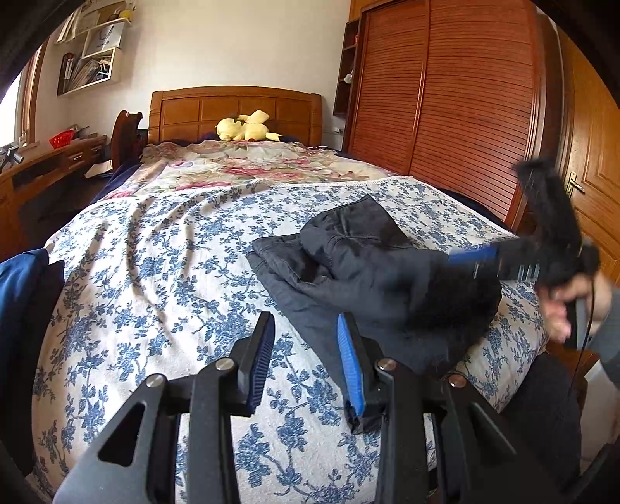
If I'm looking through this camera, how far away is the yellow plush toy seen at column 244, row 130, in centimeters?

149.5 cm.

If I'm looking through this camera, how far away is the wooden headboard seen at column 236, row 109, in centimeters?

154.0 cm.

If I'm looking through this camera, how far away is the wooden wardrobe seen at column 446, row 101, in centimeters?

85.1 cm.

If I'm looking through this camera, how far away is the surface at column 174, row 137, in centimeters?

142.6 cm.

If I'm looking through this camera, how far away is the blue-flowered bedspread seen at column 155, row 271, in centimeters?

33.2 cm.

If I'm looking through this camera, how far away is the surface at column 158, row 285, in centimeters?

30.9 cm.

